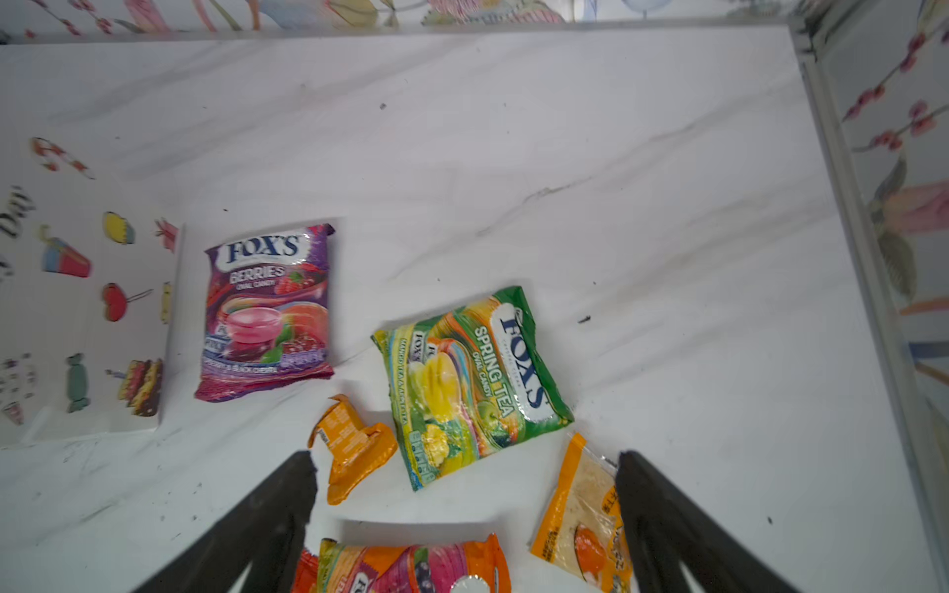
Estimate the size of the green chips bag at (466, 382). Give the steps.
Physical size ≈ 13.6 cm
Endpoints: (393, 412), (538, 354)
Apparent size = √((538 − 393)² + (412 − 354)²) = 156 px
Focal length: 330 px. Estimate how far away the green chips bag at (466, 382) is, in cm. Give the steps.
Depth = focal length × physical size ÷ apparent size = 330 × 13.6 ÷ 156 = 28.8 cm
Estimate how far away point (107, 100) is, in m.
0.450
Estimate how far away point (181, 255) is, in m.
0.376
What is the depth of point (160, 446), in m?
0.314
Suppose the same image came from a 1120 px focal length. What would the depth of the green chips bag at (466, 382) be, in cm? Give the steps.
Depth = focal length × physical size ÷ apparent size = 1120 × 13.6 ÷ 156 = 97.6 cm
